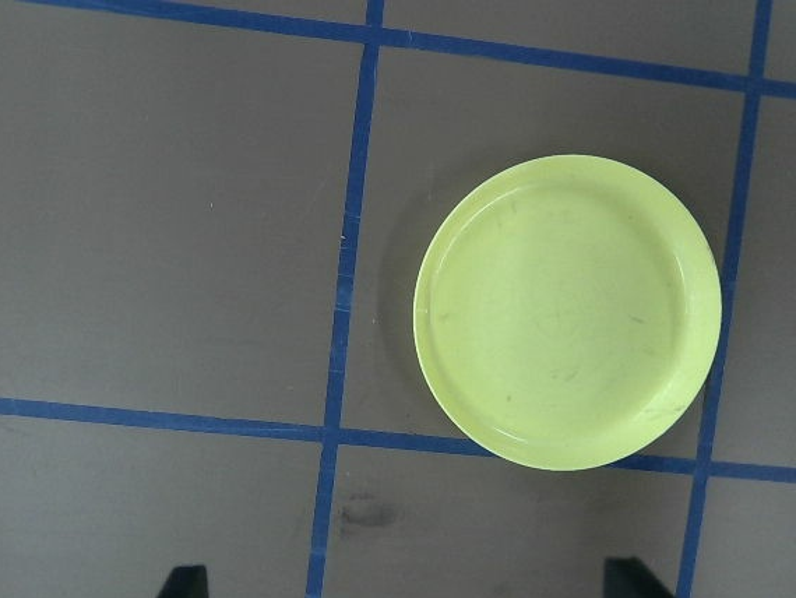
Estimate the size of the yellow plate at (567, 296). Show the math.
True size ≈ 18.4 cm
Edges: (566, 155), (566, 468)
Size in the image = 468 - 155 = 313 px
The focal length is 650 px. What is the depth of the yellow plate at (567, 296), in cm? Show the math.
Distance = focal length · true size / size in the image = 650 · 18.4 / 313 = 38.2 cm
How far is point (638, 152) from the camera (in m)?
0.388
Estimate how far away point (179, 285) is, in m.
0.379
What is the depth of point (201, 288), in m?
0.380
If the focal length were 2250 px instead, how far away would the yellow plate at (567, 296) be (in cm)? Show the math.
Distance = focal length · true size / size in the image = 2250 · 18.4 / 313 = 132.3 cm
